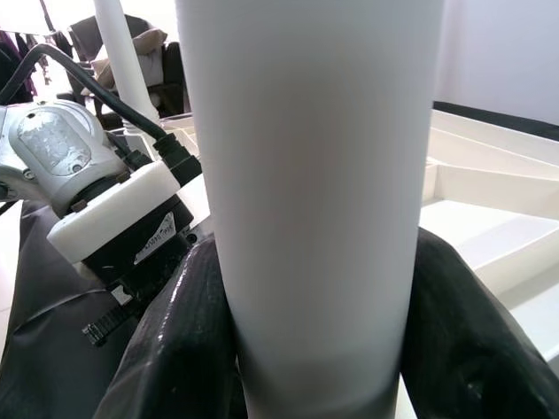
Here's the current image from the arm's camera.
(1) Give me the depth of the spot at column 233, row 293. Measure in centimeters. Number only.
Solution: 6.1
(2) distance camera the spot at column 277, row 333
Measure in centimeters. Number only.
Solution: 5.9
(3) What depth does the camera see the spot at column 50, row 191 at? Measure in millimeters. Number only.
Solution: 183
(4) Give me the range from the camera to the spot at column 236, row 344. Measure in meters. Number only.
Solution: 0.068
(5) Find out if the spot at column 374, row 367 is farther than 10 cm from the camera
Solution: Nope
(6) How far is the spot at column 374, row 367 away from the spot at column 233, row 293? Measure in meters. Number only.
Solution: 0.028
